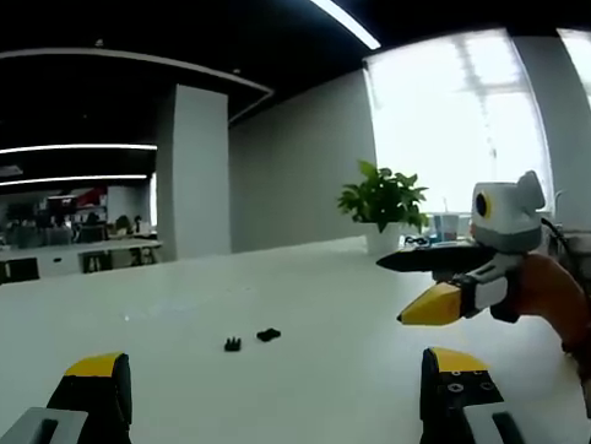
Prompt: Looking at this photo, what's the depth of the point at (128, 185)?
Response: 459.0 cm

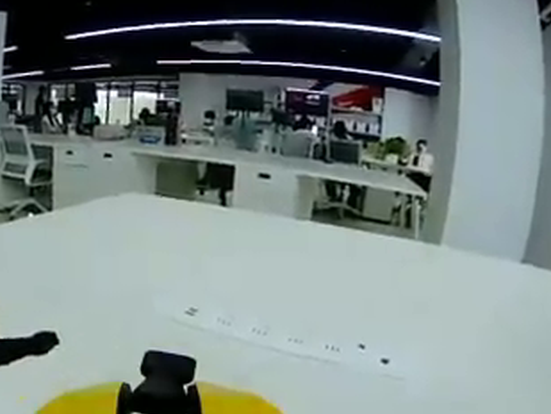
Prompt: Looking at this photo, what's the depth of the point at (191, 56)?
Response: 466.6 cm

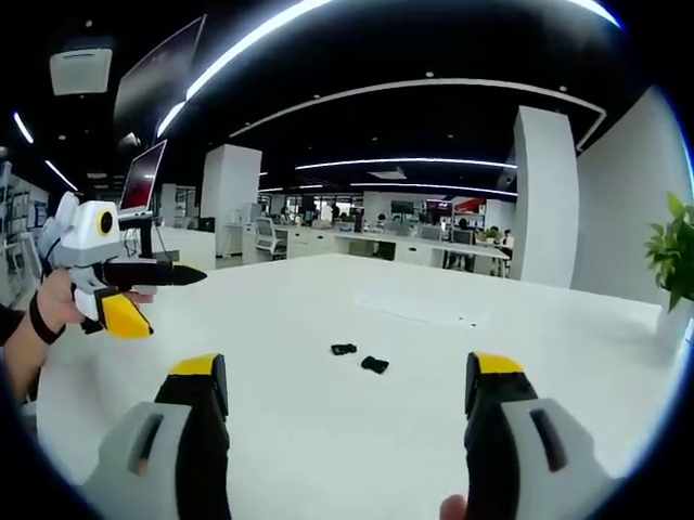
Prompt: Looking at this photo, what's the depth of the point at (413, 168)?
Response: 456.1 cm

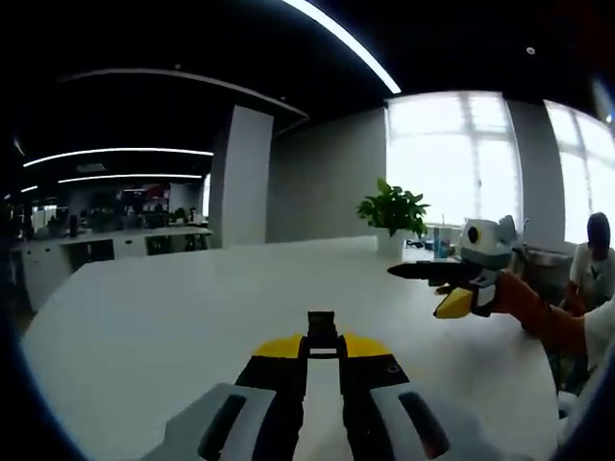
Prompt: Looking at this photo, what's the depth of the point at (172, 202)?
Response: 420.2 cm

